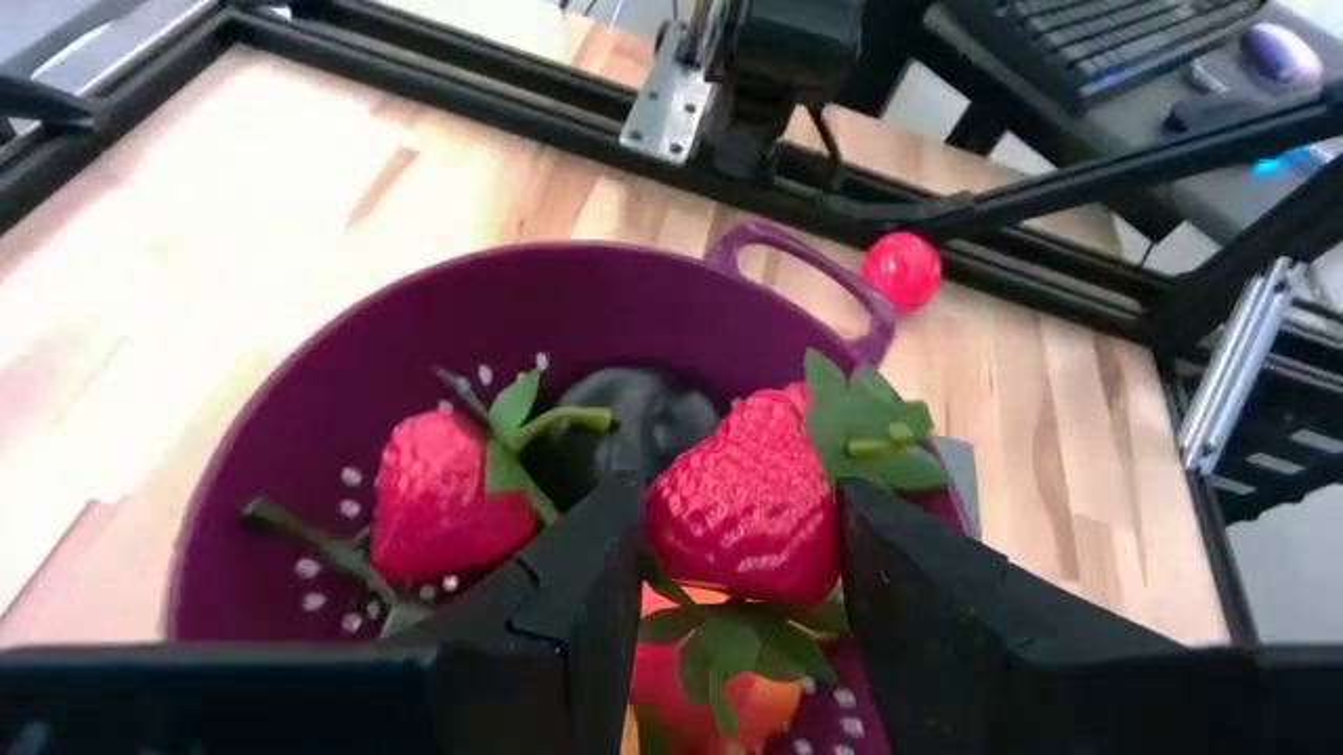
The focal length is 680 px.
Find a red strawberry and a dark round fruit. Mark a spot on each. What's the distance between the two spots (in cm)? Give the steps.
Red strawberry: pixel (439, 498), depth ≈ 13.3 cm
Dark round fruit: pixel (628, 412), depth ≈ 16.0 cm
Difference across the image ≈ 3.9 cm
Depth difference = 16.0 - 13.3 = 2.7 cm
Straight-line distance = √(difference across the image² + depth difference²) = √(3.9² + 2.7²) = 4.7 cm
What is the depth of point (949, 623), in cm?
6.9
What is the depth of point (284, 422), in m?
0.14
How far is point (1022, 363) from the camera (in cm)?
50.0
